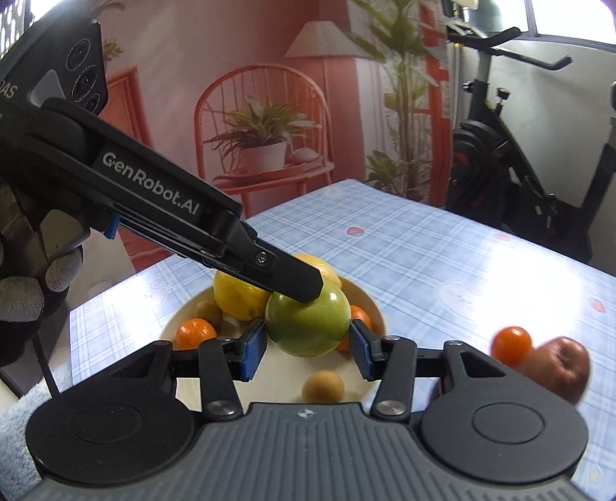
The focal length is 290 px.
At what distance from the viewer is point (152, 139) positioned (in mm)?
698

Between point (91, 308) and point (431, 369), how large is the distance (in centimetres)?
41.5

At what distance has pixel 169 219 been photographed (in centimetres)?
7.6

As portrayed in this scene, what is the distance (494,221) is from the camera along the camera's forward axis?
955 millimetres

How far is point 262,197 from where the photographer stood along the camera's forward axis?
2.870 ft

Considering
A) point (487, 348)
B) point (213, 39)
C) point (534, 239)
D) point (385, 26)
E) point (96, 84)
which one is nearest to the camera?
point (96, 84)

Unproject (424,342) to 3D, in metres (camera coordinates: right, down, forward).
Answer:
(0.101, 0.074, 0.221)

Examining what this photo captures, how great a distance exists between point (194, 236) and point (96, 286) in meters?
1.30

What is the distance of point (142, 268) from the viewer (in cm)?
84.5

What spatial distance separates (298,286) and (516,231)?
1.10m

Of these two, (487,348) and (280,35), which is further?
(280,35)

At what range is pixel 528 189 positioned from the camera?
59.9cm

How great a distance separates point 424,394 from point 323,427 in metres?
0.17

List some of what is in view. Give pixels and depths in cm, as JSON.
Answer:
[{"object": "small yellowish fruit", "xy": [208, 308], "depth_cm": 25.4}]

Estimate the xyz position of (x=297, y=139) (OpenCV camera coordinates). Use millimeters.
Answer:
(-21, -345, 817)

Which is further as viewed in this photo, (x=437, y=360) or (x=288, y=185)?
(x=288, y=185)

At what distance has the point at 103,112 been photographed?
1.991 ft

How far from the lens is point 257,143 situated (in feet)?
2.60
